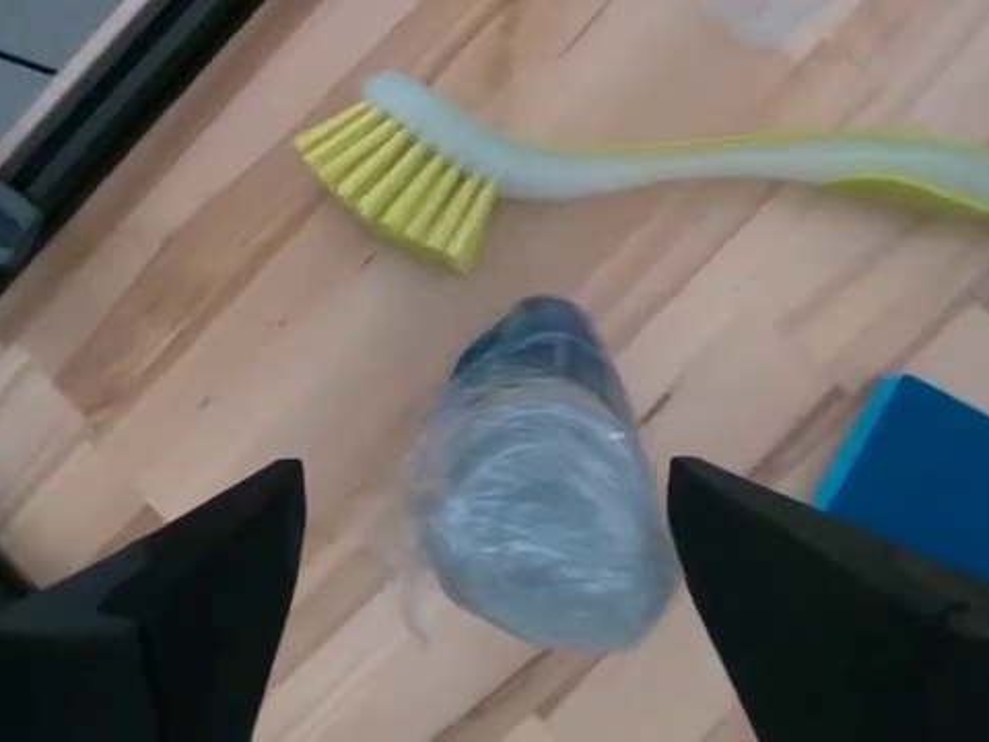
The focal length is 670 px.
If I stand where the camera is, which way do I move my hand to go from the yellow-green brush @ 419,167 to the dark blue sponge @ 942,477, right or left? right
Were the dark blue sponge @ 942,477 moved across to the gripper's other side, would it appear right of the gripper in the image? no
